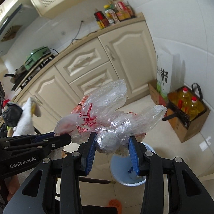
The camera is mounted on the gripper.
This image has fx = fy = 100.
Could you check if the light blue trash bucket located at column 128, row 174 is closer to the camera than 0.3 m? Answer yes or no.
No.

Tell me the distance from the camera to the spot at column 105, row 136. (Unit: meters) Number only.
0.104

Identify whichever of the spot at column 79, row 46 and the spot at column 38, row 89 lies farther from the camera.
spot at column 38, row 89

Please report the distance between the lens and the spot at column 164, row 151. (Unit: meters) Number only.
0.584

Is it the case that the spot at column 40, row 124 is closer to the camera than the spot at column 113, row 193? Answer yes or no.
No.

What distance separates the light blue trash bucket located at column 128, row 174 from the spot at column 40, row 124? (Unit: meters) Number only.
1.116

